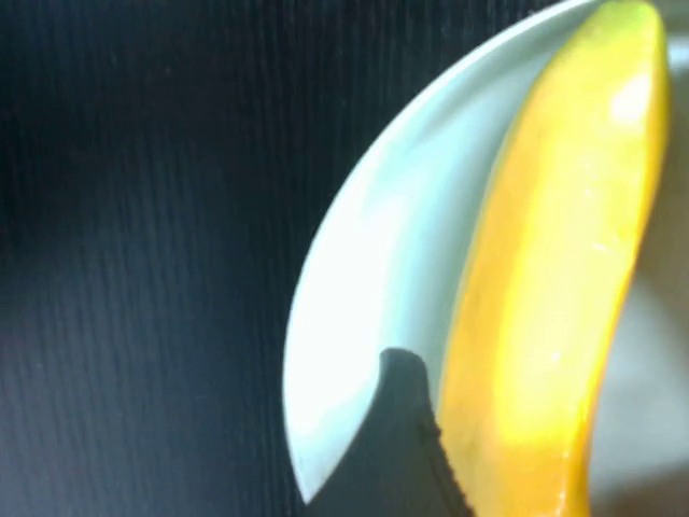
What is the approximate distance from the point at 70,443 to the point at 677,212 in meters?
0.18

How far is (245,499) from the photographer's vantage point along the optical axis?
0.19 metres

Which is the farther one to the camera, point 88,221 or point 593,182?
point 88,221

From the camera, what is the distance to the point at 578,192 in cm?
12.8

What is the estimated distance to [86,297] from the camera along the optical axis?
184mm

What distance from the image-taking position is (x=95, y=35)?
0.16m

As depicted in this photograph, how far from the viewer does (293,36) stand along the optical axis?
156 millimetres

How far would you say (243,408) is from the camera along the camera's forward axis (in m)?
0.18

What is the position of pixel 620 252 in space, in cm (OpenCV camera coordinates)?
(5.5, -0.4, 12.9)

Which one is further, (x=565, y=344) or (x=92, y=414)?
(x=92, y=414)

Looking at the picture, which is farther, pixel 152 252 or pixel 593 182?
pixel 152 252

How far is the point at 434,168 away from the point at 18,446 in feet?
0.49

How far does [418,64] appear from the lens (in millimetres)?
152

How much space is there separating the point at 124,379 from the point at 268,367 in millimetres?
44

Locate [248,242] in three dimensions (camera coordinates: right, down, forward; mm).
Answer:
(-24, -8, 171)

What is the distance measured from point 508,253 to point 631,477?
77 millimetres

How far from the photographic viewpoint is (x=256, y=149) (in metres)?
0.16

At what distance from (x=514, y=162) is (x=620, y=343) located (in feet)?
0.19

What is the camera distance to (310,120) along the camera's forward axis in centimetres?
16.0

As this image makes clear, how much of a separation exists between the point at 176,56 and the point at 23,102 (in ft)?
0.14

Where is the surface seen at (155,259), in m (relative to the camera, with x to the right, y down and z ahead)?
(-0.050, -0.004, 0.177)
